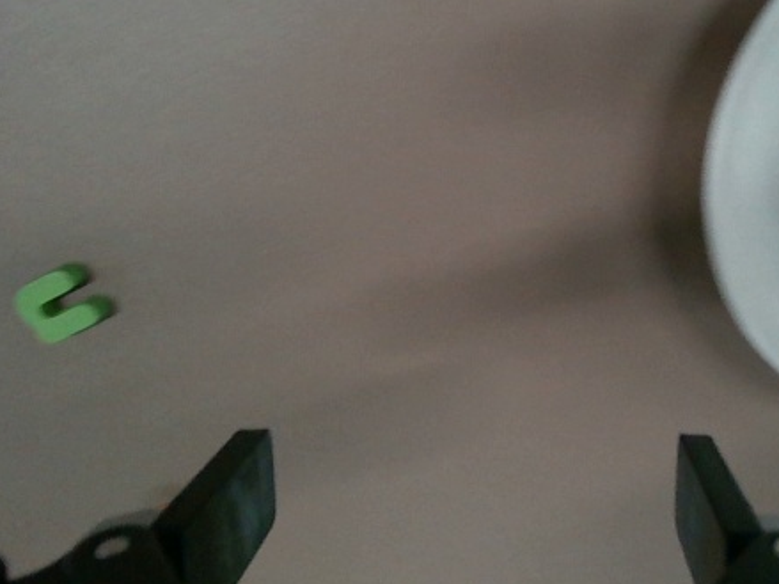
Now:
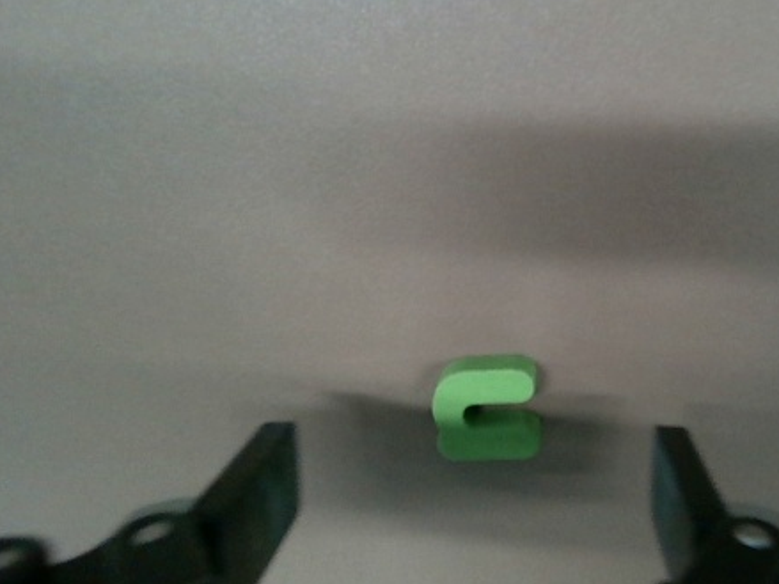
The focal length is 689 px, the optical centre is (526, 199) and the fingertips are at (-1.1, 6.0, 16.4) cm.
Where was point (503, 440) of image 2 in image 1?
[73, 319]
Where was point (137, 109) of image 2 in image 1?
out of view
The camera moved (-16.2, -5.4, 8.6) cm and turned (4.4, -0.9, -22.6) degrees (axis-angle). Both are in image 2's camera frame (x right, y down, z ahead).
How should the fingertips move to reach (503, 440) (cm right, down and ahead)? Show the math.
In image 1: (73, 319)
Lens distortion: small
Without the rotation = (73, 319) rotated by (-4.4, 0.9, 22.6) degrees = (64, 189)
Shift in x = 64 − 503 = -439 px
Pixels from centre = 64 − 526 = -462 px
Depth = (focal length × move right − pixels from centre × move ahead) ÷ shift = (689 × (-16.2) − (-462) × 8.6) ÷ (-439) = (-11161.8 − (-3973.2)) ÷ (-439) = -7188.6 ÷ (-439) = 16.4 cm
Right of the camera = (x − centre x) × depth ÷ focal length = (503 − 526) × 16.4 ÷ 689 = -0.5 cm
Down from the camera = (y − centre y) × depth ÷ focal length = (440 − 199) × 16.4 ÷ 689 = 5.7 cm
Offset = (right, down, depth) − fingertips = (-0.5, 5.7, 16.4) − (-1.1, 6.0, 16.4) = (0.6, -0.3, 0.0) cm
Between the fingers? yes
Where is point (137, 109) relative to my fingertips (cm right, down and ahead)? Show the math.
In image 1: out of view, so can't triangulate
Depth ≈ 15.7 cm
Right of the camera = (x − centre x) × depth ÷ focal length = (137 − 526) × 15.7 ÷ 689 = -8.9 cm
Down from the camera = (y − centre y) × depth ÷ focal length = (109 − 199) × 15.7 ÷ 689 = -2.1 cm
Offset = (right, down, depth) − fingertips = (-8.9, -2.1, 15.7) − (-1.1, 6.0, 16.4) = (-7.8, -8.1, -0.7) cm
Between the fingers? no
